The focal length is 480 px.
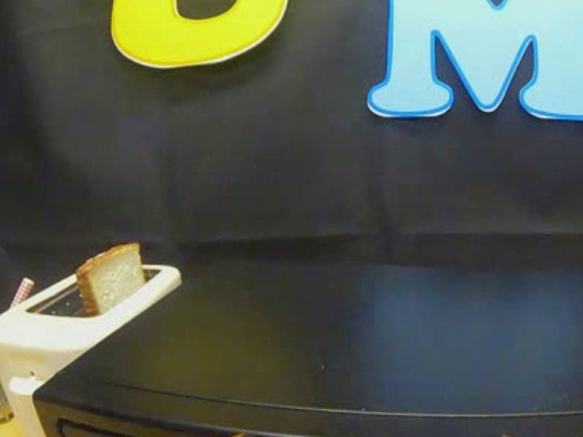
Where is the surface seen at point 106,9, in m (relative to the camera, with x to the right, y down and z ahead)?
(-0.295, -0.364, 0.635)

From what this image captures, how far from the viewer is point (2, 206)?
0.67 meters

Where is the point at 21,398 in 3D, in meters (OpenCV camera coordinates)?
(-0.200, 0.135, 0.282)

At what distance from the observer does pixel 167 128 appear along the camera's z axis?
632 mm

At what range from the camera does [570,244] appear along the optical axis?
1.862ft

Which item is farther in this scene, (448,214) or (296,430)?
(448,214)

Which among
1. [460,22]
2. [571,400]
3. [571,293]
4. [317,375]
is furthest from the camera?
[460,22]

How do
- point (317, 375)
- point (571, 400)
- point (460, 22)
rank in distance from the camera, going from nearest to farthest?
point (571, 400), point (317, 375), point (460, 22)

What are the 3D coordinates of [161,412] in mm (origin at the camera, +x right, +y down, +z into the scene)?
(-50, 77, 156)

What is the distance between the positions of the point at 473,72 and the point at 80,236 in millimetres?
595

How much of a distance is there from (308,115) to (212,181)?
0.16 m

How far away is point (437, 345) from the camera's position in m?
0.20

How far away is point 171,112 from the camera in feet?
2.06

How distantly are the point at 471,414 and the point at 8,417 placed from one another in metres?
0.46

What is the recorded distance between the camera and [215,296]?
289 millimetres

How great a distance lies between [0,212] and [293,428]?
70.9cm

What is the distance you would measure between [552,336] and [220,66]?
0.56 m

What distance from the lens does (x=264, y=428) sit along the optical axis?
5.70 inches

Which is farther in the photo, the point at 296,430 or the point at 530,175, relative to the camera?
the point at 530,175

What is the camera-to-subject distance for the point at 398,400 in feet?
0.52

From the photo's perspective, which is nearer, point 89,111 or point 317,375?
point 317,375

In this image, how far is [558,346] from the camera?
0.19 metres

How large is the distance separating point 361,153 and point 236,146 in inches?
6.36
